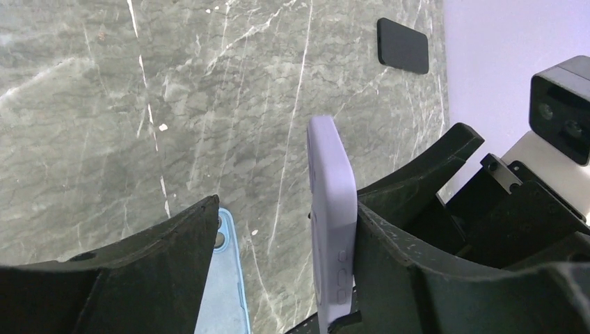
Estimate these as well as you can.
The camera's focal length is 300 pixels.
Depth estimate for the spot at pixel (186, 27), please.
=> ~27.3 cm
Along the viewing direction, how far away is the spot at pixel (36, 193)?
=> ~20.8 cm
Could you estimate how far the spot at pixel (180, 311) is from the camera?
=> ~10.1 cm
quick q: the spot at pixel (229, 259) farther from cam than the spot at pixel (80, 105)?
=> yes
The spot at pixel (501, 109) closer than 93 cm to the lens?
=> yes
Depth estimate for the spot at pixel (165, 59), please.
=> ~26.2 cm
